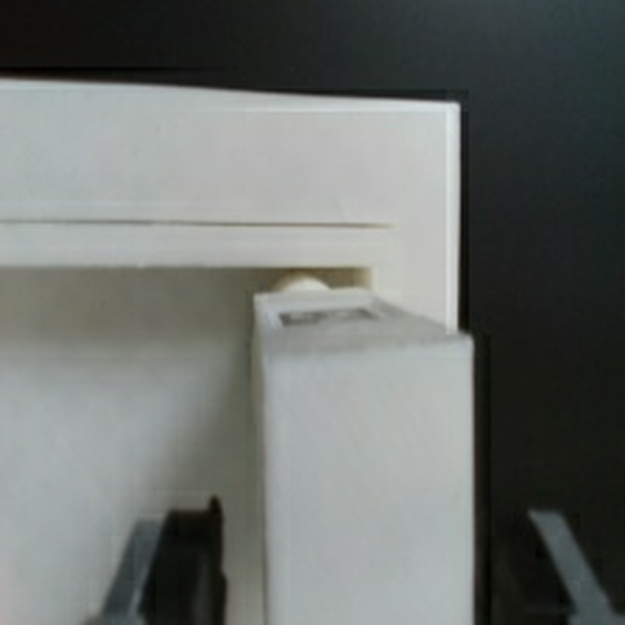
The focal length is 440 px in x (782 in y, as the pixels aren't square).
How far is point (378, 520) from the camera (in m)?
0.06
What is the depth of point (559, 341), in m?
0.17
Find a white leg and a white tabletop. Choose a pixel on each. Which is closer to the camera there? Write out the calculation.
White leg: pixel (364, 461), depth ≈ 6.2 cm
White tabletop: pixel (168, 336), depth ≈ 14.5 cm
Compare the depths: 6.2 < 14.5
Answer: white leg
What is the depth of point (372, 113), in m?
0.12
